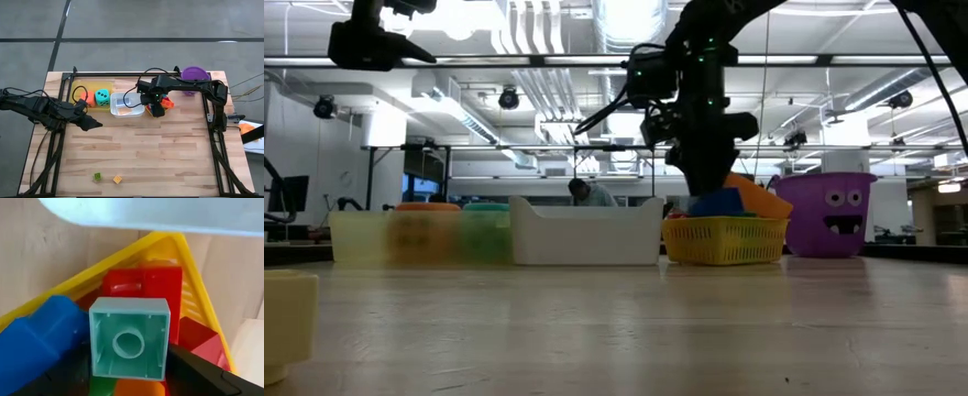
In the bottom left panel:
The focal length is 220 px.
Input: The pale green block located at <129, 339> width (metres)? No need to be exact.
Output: 0.03 metres
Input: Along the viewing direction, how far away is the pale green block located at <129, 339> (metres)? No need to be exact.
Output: 0.09 metres
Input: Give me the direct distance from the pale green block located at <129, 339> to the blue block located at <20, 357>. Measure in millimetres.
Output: 45 millimetres
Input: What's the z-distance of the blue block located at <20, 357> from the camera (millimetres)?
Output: 88 millimetres
